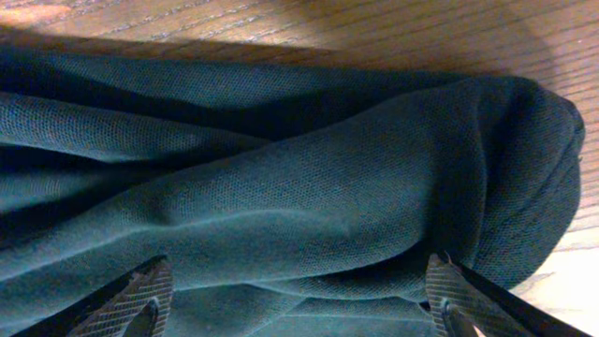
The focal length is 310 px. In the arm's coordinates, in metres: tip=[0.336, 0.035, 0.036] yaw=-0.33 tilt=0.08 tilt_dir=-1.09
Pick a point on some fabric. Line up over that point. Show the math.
Fabric: pixel (292, 176)
Spot straight below the gripper: (292, 225)
Gap right in the picture ≈ 0.000 m
Gap up in the picture ≈ 0.024 m
Picture right, in the arm's axes = (cos(yaw), sin(yaw)) = (cos(-0.33), sin(-0.33)) = (0.946, -0.324)
Picture up, in the arm's axes = (-sin(yaw), cos(yaw)) = (0.324, 0.946)
Move = gap right · picture right + gap up · picture up = 0.000 · (0.946, -0.324) + 0.024 · (0.324, 0.946) = (0.008, 0.023) m
New position = tip + move = (0.336, 0.035) + (0.008, 0.023) = (0.344, 0.058) m
Length of the move = √(0.008² + 0.023²) = 0.024 m
Already lined up (within 0.02 m)? 0.024 ≥ 0.02, so no
